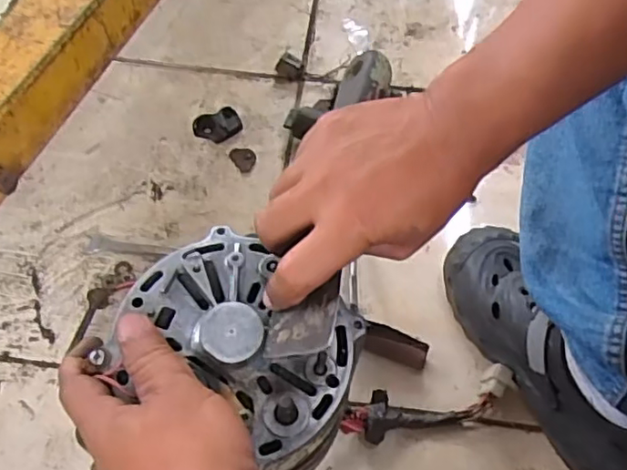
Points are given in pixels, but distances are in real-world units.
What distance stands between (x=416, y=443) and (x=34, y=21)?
0.519 metres

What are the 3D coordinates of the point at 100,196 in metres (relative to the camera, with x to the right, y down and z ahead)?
(-0.233, -0.042, 0.666)

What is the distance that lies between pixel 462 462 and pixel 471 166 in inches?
13.41

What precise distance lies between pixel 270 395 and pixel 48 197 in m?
0.443

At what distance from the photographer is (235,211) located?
2.180ft

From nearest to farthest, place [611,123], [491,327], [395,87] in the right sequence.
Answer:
1. [611,123]
2. [491,327]
3. [395,87]

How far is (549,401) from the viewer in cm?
51.3

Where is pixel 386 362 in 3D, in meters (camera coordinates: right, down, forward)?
(0.070, 0.123, 0.584)

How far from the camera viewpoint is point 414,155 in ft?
0.986

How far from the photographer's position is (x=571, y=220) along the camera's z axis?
1.534 ft

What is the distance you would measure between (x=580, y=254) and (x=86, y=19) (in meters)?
0.484

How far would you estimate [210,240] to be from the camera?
1.226 feet

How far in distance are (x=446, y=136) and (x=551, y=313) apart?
0.721ft

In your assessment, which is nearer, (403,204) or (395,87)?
(403,204)

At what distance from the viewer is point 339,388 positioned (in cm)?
33.3

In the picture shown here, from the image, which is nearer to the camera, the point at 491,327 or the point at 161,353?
the point at 161,353

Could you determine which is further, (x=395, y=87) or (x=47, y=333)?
(x=395, y=87)

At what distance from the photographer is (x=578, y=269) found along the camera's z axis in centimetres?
46.6

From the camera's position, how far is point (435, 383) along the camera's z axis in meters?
0.572

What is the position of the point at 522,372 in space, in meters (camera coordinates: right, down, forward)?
(0.185, 0.122, 0.538)

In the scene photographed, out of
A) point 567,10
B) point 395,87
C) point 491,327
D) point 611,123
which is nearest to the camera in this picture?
point 567,10

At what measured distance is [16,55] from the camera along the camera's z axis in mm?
539

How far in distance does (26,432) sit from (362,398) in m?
0.301
